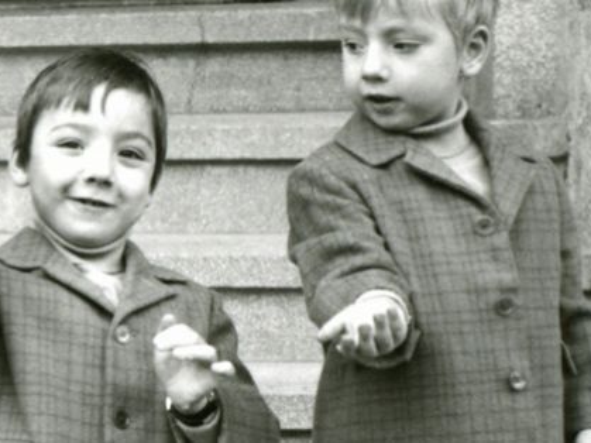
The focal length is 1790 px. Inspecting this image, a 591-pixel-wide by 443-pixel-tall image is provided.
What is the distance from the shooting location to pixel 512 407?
2647mm

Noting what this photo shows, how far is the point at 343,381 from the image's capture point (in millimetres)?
2698

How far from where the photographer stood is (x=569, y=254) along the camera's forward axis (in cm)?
279

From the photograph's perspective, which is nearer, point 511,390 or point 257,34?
point 511,390

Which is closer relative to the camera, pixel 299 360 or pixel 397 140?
pixel 397 140

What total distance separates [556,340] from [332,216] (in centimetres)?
41

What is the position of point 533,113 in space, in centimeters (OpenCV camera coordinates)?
(51, -23, 388)

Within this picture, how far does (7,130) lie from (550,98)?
121cm

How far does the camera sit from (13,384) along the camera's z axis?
8.31 feet

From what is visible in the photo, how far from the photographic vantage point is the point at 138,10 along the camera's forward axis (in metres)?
4.53

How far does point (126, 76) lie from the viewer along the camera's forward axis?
2.67m

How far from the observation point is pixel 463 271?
2627 millimetres

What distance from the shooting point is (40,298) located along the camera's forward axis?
2556mm

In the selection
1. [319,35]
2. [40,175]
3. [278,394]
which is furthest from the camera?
[319,35]

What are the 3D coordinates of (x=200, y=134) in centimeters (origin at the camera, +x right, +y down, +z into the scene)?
(-21, -19, 390)

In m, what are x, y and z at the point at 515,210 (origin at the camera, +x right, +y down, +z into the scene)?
(0.33, -0.02, 2.69)

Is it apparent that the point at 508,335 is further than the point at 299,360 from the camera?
No

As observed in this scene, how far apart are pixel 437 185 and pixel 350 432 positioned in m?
0.39

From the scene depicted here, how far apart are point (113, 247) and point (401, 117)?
1.54 ft

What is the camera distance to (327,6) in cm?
443

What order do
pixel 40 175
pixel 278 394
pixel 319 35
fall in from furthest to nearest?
pixel 319 35 > pixel 278 394 > pixel 40 175

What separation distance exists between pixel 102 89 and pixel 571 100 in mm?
1460

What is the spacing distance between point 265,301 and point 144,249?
277mm
